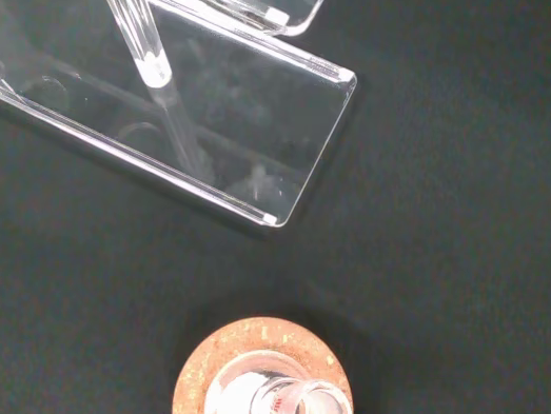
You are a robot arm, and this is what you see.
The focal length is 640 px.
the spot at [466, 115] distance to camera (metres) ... 0.345
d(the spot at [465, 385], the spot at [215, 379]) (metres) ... 0.119
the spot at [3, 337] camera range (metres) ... 0.319
